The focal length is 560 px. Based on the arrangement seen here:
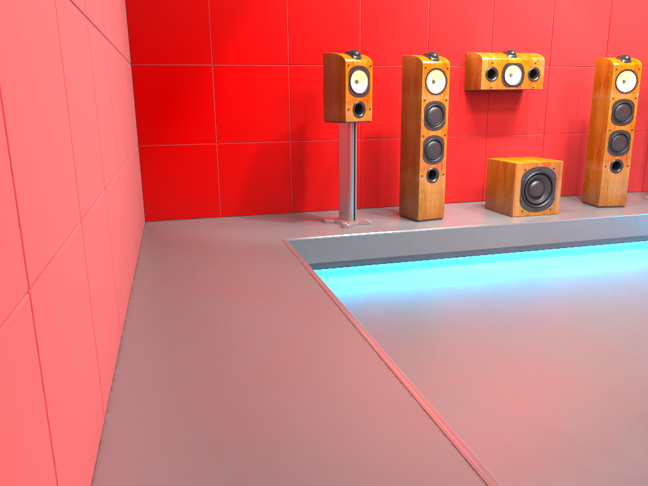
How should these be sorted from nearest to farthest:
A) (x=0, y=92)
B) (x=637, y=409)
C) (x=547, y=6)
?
1. (x=0, y=92)
2. (x=637, y=409)
3. (x=547, y=6)

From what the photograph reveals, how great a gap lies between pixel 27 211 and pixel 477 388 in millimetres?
1659

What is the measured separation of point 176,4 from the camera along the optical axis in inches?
137

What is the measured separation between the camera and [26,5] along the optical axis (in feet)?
2.97

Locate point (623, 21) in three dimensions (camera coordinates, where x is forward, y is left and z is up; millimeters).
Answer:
(4305, -2293, 1696)

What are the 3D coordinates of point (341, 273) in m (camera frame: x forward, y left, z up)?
(3.40, -0.11, -0.19)

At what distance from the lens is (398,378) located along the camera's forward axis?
62.0 inches

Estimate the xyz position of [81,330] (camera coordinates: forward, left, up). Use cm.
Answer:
(117, 51, -18)

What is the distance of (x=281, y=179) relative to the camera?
3900mm

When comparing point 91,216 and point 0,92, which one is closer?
point 0,92

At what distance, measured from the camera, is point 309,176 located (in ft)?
13.0

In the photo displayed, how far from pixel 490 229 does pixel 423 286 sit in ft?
2.30

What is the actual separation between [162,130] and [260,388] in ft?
8.29

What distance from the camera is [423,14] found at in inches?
153

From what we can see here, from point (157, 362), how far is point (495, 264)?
8.03 ft

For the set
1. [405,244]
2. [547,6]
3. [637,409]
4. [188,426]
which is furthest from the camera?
[547,6]

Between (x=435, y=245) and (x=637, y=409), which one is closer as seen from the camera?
(x=637, y=409)

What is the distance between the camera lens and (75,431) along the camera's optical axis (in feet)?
3.39

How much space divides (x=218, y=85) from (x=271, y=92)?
0.35 meters

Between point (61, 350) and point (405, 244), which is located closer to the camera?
point (61, 350)

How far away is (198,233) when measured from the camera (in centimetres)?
337

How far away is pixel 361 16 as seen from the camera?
3782 mm

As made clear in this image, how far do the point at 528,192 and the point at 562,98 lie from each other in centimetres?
107
